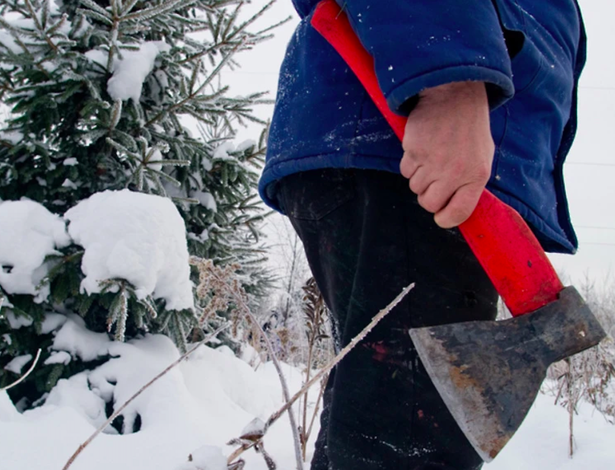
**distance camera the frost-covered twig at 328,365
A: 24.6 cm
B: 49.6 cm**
B: 49.6 cm

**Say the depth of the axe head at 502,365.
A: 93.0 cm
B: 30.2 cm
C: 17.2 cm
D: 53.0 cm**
D: 53.0 cm

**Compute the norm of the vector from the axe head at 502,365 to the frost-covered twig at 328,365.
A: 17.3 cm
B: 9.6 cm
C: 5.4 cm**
A: 17.3 cm

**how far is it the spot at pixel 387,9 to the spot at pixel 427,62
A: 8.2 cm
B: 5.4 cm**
A: 8.2 cm

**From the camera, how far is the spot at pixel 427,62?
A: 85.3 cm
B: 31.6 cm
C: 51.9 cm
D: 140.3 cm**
C: 51.9 cm

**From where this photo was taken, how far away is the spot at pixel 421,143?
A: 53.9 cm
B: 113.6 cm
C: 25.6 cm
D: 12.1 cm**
A: 53.9 cm

